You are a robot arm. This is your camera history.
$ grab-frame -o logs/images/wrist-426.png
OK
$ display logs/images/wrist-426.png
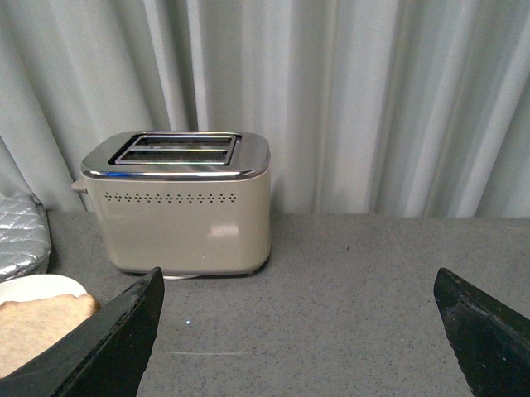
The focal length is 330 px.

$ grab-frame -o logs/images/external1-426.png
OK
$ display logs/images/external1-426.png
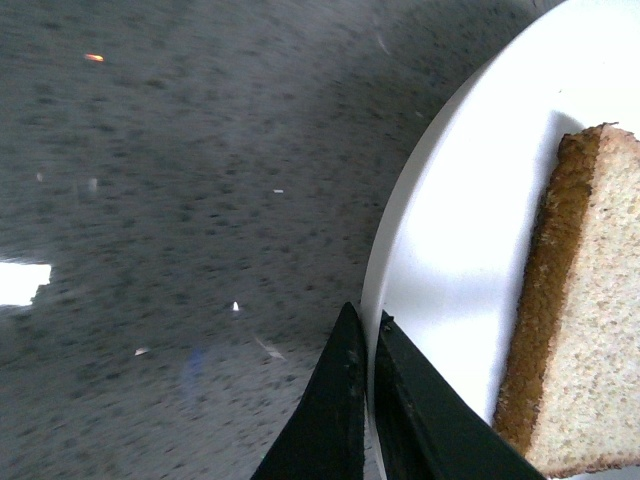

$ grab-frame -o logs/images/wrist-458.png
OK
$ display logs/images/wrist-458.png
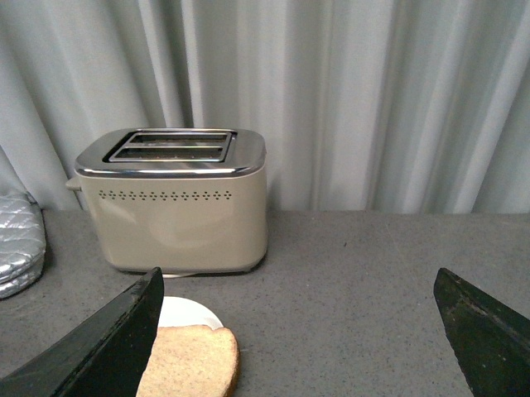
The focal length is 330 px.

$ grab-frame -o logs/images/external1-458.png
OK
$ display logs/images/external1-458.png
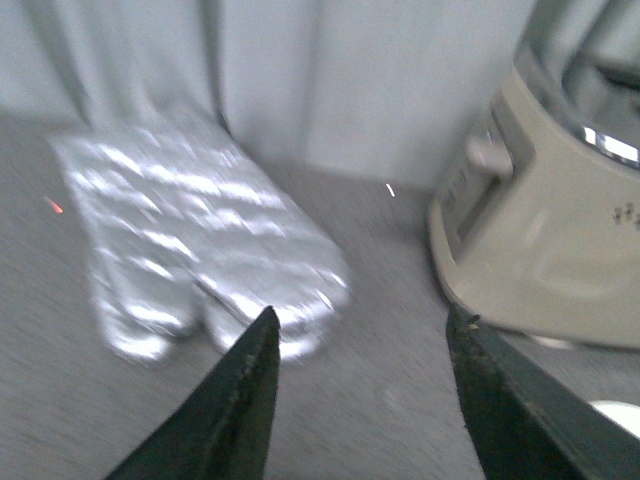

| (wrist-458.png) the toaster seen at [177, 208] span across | 23.7 centimetres. |
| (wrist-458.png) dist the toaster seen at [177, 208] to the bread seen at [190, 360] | 18.2 centimetres. |
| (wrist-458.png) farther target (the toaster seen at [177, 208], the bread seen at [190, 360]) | The toaster. |
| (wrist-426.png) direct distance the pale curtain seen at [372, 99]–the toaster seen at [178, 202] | 35.5 centimetres. |
